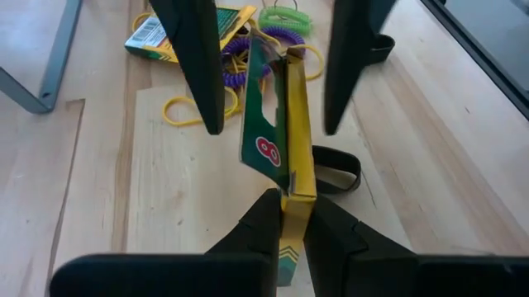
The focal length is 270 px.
Q1. I need to line up with the grey stand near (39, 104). How far sideways? I need it in millimetres. No need to be exact.
A1. left 193

Q2. How far from the camera would you say the grey stand is? I need it in millimetres. No need to be exact.
A2. 212

Q3. Given the wrist camera frame, should the end effector be moved up or down to point directly at the grey stand?
A3. up

